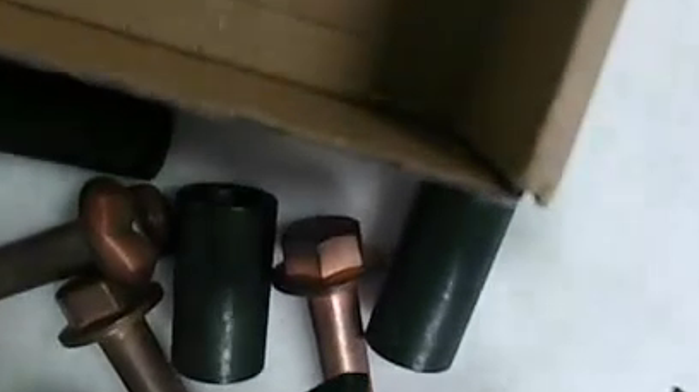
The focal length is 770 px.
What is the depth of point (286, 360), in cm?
15.6
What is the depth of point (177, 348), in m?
0.145
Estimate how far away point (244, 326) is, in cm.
14.3
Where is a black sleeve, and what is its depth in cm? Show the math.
Pixel: (223, 283)
Edge pixels: (210, 382), (228, 184)
Size in the image = √((228 - 210)² + (382 - 184)²) = 199 px
Actual size ≈ 3.7 cm
Distance from the camera = focal length × actual size / size in the image = 770 × 3.7 / 199 = 14.3 cm
